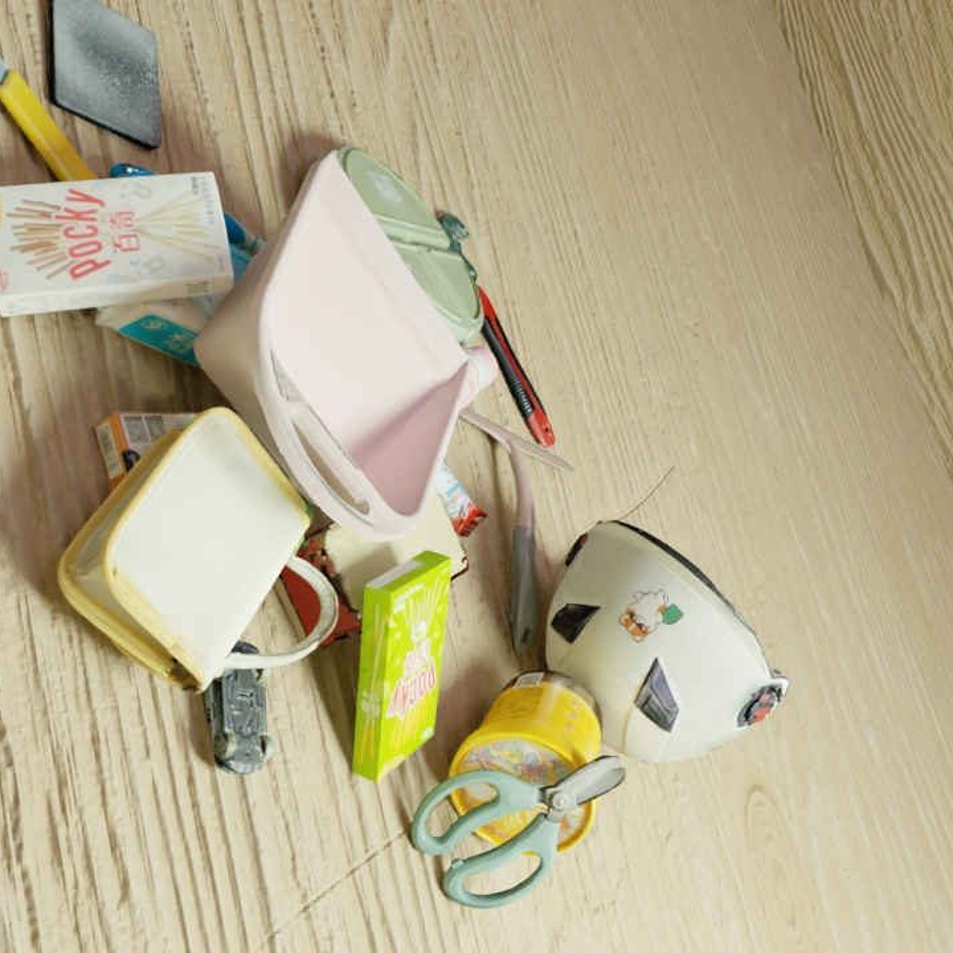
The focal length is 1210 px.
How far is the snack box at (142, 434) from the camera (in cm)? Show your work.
Edges: (109, 485), (198, 414)
True span: about 8.3 cm
Span in the image = sqrt((198 - 109)^2 + (485 - 414)^2) = 114 px
Depth = focal length * true span / span in the image = 1210 * 8.3 / 114 = 88.1 cm
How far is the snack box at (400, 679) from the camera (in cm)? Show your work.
Edges: (407, 560), (391, 770)
True span: about 15.7 cm
Span in the image = sqrt((407 - 391)^2 + (770 - 560)^2) = 211 px
Depth = focal length * true span / span in the image = 1210 * 15.7 / 211 = 90.0 cm
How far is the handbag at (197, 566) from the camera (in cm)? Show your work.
Edges: (144, 452), (302, 658)
True span: about 17.1 cm
Span in the image = sqrt((302 - 144)^2 + (658 - 452)^2) = 260 px
Depth = focal length * true span / span in the image = 1210 * 17.1 / 260 = 79.6 cm
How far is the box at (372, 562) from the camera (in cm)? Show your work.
Edges: (290, 605), (453, 522)
True span: about 14.3 cm
Span in the image = sqrt((453 - 290)^2 + (605 - 522)^2) = 183 px
Depth = focal length * true span / span in the image = 1210 * 14.3 / 183 = 94.6 cm
